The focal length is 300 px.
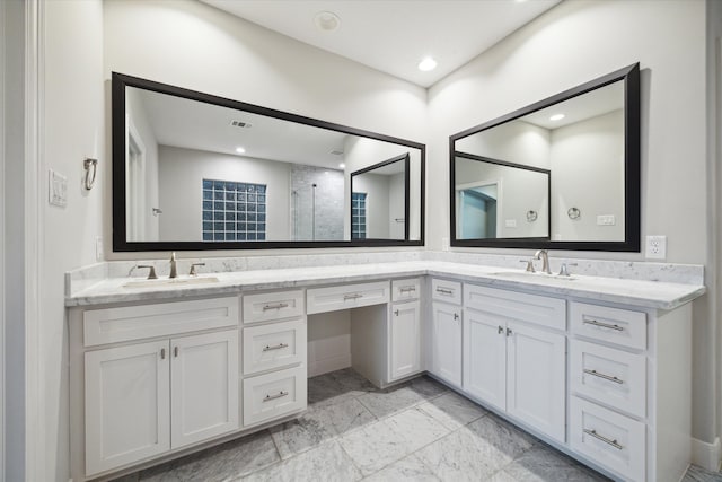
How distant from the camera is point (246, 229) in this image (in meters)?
2.12

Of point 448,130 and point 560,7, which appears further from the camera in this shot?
point 448,130

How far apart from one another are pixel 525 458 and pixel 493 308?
76 cm

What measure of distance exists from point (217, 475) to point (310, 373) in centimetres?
104

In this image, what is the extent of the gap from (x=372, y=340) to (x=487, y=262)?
1.14 meters

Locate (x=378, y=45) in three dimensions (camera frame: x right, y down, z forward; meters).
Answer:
(0.14, -1.58, 2.41)

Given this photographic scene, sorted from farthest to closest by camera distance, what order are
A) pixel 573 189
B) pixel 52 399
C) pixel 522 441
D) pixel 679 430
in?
pixel 573 189 > pixel 522 441 > pixel 679 430 > pixel 52 399

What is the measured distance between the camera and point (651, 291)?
1.32m

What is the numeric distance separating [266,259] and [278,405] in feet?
3.18

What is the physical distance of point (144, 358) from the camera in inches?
53.7

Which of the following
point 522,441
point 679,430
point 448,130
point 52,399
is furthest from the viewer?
point 448,130

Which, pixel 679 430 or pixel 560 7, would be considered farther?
pixel 560 7

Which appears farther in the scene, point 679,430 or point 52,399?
point 679,430

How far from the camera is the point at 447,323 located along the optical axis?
83.7 inches

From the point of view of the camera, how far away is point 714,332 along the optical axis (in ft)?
4.69

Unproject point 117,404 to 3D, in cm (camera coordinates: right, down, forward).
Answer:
(-107, 72, 131)

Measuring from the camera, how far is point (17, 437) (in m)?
0.90

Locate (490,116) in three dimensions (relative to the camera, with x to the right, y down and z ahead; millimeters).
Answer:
(1076, -1034, 2482)

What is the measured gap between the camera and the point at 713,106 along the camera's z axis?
143cm

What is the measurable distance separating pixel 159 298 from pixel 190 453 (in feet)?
2.76

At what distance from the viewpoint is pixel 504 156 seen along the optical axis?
2.39 meters

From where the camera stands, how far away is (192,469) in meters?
1.46

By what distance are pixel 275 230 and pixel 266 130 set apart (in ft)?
2.44
